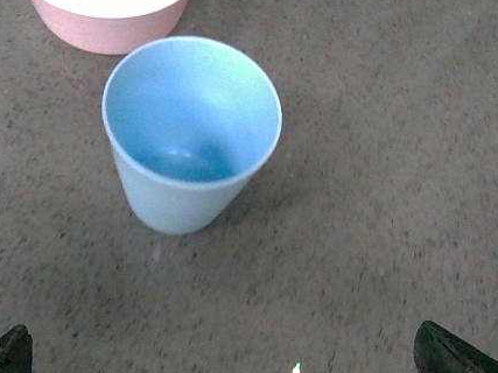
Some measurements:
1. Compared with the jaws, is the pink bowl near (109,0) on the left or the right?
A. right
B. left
B
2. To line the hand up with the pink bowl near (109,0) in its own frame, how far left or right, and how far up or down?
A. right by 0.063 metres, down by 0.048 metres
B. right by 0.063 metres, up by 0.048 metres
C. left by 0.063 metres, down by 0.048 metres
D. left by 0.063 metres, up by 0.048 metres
D
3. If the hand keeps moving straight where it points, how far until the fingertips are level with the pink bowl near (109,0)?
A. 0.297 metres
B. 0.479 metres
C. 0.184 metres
A
